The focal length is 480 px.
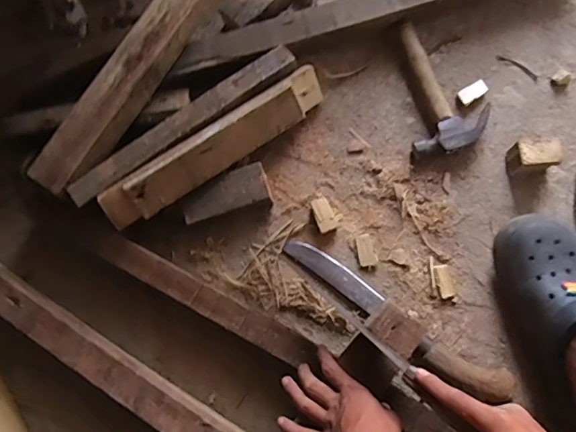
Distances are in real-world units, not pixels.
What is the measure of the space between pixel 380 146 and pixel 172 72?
342mm

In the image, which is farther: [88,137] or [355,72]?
[355,72]

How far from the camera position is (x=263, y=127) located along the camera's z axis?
70.8 cm

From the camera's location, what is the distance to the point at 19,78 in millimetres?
779

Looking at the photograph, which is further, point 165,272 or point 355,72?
point 355,72

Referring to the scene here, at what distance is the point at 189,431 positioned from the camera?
600mm

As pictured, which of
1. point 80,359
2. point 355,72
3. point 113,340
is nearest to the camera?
point 80,359

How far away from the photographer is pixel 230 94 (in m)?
0.704

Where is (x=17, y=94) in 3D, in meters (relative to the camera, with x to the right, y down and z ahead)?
(-0.431, -0.193, 0.771)

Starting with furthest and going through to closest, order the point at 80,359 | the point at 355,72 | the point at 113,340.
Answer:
the point at 355,72 > the point at 113,340 > the point at 80,359

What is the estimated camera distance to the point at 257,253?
0.715m

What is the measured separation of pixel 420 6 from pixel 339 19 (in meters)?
0.124

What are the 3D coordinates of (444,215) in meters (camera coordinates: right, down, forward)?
(0.229, 0.000, 0.708)

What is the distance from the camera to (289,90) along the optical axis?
0.700 m

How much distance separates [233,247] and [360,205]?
0.660ft

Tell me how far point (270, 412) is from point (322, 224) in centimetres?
27.3

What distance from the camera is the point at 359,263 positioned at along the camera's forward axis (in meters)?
0.697

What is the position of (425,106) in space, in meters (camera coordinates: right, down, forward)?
(0.211, -0.168, 0.740)

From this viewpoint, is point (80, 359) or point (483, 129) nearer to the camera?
point (80, 359)

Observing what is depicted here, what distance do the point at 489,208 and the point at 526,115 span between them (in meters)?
0.159

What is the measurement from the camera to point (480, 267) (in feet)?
2.262

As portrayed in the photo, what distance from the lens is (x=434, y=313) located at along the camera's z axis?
0.678m
